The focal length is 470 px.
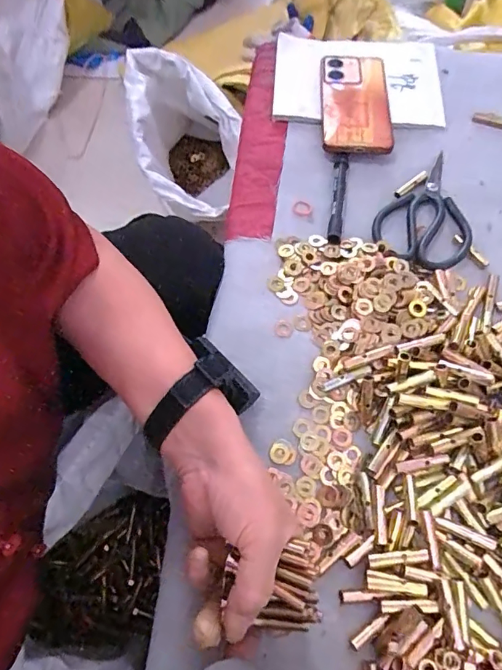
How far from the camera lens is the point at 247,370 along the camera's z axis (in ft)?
1.363

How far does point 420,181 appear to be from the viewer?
1.629ft

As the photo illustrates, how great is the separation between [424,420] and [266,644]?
0.679 feet

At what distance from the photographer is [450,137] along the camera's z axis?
0.521 meters

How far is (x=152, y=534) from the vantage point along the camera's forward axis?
1.896 ft

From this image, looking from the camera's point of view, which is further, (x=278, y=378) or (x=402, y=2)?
(x=402, y=2)

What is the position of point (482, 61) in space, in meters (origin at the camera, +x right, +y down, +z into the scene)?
(0.275, -0.325, 0.555)

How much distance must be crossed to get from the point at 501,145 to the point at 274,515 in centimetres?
47.7

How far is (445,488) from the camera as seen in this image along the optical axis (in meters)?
0.369

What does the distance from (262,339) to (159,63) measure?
564mm

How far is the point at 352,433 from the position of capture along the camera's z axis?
1.318ft

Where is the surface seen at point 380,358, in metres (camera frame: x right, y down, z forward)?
(0.112, 0.020, 0.403)

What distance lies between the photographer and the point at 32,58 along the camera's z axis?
0.972 metres

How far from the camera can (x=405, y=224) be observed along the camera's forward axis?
19.05 inches

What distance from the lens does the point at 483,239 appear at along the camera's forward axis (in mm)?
500

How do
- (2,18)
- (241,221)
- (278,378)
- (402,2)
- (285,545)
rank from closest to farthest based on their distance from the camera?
(285,545)
(278,378)
(241,221)
(2,18)
(402,2)

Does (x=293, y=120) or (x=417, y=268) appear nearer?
(x=417, y=268)

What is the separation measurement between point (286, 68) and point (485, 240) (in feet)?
1.066

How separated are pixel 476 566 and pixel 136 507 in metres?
0.393

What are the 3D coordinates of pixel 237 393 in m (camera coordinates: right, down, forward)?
(-0.011, 0.047, 0.375)

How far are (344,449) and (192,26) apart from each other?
107.2 cm

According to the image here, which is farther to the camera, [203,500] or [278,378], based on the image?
[278,378]

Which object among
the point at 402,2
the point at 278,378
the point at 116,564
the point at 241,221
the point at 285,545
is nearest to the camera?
the point at 285,545
